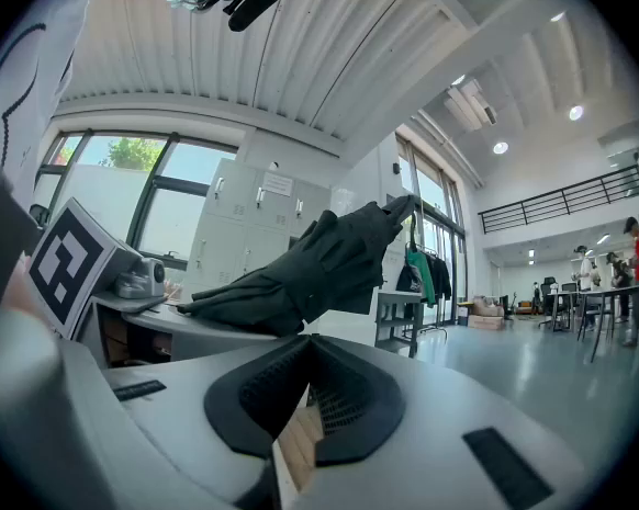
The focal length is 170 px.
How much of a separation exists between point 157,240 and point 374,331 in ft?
7.336

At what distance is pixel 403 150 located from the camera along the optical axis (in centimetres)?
312.6

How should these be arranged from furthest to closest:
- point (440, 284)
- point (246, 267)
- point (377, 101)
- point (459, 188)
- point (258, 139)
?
point (459, 188) > point (440, 284) > point (258, 139) > point (377, 101) > point (246, 267)

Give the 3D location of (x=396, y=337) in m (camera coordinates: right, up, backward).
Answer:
(0.968, -1.029, -1.868)

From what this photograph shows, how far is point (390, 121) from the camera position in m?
1.262

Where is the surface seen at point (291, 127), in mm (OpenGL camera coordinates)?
(-315, 1483, -1617)

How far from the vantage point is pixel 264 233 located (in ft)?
3.429

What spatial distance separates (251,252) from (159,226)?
1.291 metres

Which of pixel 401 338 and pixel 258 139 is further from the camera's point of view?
pixel 401 338

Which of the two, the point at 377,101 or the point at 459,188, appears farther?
the point at 459,188

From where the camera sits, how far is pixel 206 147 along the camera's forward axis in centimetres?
153.1

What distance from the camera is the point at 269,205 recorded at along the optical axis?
108.0 centimetres

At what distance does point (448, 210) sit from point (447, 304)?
7.500 feet

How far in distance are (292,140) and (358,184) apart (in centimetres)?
97.9

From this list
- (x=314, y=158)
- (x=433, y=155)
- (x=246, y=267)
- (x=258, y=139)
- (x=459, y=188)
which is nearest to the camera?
(x=246, y=267)

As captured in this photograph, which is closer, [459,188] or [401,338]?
[401,338]

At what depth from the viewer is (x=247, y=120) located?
56.23 inches

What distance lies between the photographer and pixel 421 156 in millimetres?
3494

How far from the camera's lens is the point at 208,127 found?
53.30 inches

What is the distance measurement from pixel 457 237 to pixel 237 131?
4.921 m

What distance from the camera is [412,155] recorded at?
3.201m

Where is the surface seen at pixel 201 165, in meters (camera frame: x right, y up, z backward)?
(-1.347, 1.028, -1.495)

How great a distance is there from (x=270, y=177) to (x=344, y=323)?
1192 mm
